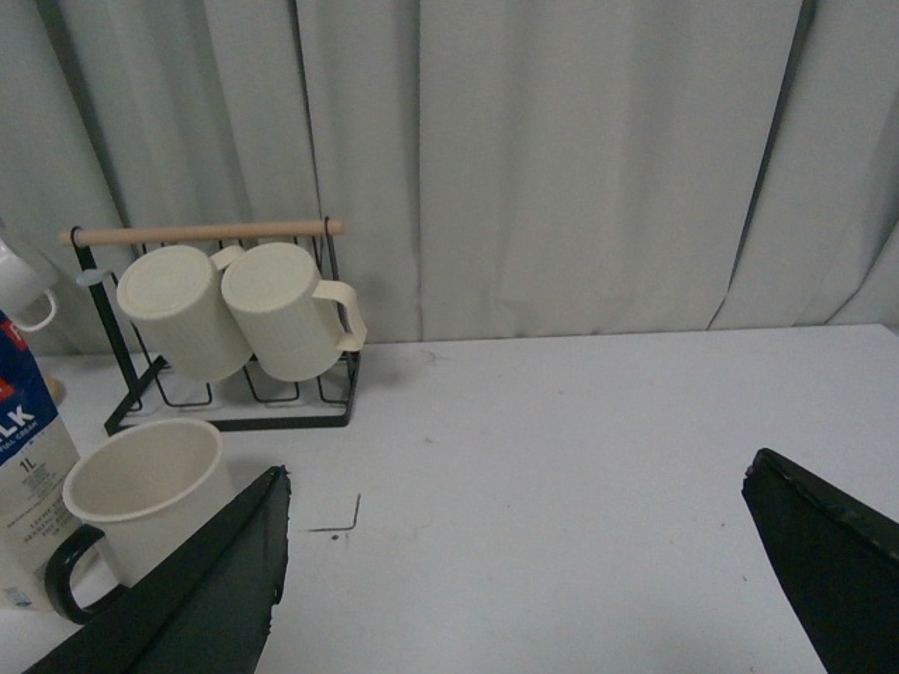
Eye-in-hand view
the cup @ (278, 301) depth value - 0.423 m
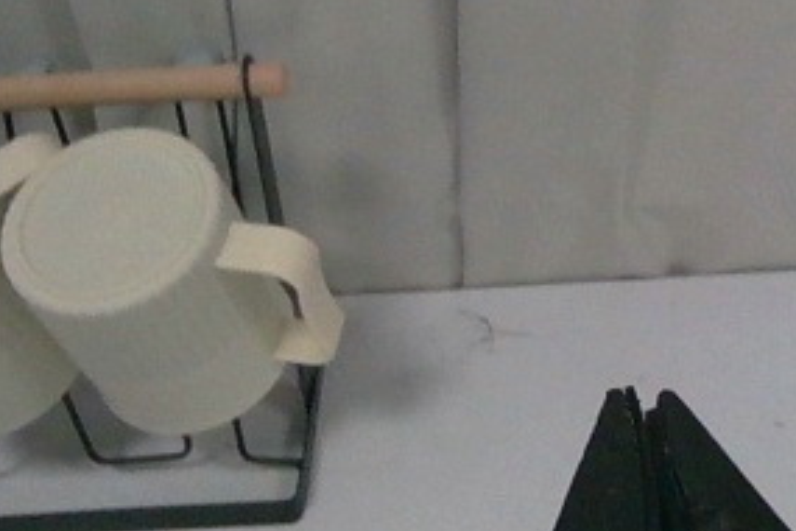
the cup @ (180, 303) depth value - 0.363 m
